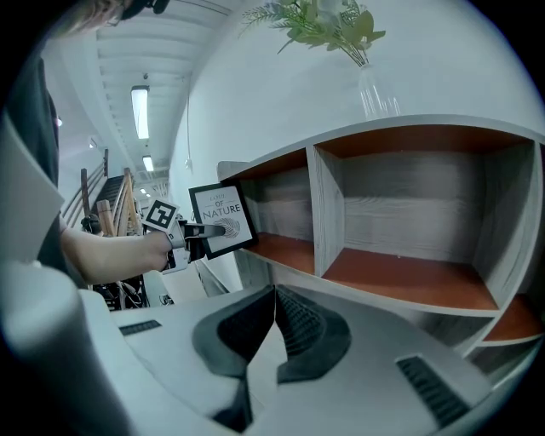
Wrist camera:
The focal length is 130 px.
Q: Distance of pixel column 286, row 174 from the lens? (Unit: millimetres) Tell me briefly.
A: From the viewpoint of this photo, pixel column 286, row 174 is 357 millimetres away.
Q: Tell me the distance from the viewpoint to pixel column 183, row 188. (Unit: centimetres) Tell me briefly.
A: In this image, the depth of pixel column 183, row 188 is roughly 163.6 centimetres.
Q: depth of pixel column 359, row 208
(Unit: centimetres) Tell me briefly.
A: Seen from the camera, pixel column 359, row 208 lies at a depth of 24.2 centimetres.
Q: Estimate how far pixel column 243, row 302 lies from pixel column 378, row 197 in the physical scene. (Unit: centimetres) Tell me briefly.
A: Straight-line distance, pixel column 378, row 197 to pixel column 243, row 302: 28.0 centimetres.
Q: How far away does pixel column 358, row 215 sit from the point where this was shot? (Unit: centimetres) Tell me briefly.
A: The estimated depth of pixel column 358, row 215 from the camera is 24.6 centimetres.
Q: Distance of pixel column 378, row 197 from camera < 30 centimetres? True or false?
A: true
